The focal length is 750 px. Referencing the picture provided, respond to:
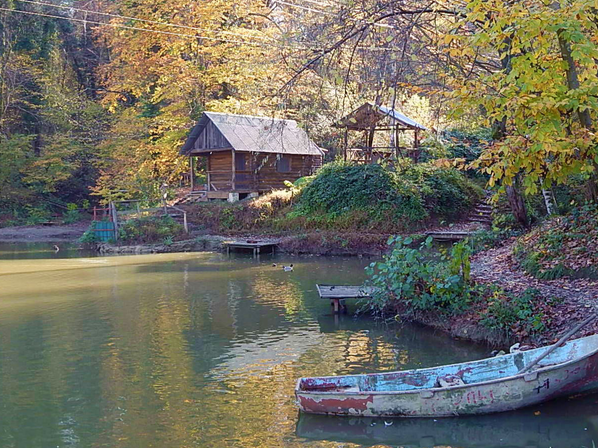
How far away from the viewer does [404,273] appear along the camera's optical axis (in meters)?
15.2

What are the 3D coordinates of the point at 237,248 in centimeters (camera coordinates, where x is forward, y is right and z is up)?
(3208, -266, -105)

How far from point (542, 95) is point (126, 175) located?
3285 cm

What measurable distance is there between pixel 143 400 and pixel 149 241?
78.3ft

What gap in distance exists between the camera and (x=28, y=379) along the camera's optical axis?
458 inches

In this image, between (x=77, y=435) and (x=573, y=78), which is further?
(x=573, y=78)

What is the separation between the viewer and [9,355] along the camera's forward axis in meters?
13.1

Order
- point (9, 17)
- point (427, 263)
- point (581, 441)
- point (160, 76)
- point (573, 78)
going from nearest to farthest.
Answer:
point (581, 441), point (573, 78), point (427, 263), point (160, 76), point (9, 17)

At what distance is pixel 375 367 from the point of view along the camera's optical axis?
12.4 metres

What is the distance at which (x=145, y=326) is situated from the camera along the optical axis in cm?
1594

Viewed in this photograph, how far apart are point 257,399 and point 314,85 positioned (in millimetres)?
20871

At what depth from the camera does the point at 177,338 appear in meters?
14.8

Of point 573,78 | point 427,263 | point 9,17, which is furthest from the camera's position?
point 9,17

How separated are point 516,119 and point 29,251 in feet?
91.8

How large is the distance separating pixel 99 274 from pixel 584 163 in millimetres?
17907

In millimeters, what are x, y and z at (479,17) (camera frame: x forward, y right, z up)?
(10051, 2365, 2717)

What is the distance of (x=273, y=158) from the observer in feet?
129

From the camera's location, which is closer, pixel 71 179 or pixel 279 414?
pixel 279 414

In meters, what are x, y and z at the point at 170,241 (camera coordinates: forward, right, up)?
(33.68, -5.83, -0.78)

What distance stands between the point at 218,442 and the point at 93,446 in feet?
4.84

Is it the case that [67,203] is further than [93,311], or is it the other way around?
[67,203]

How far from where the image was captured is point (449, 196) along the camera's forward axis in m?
32.3

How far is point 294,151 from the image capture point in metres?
39.6
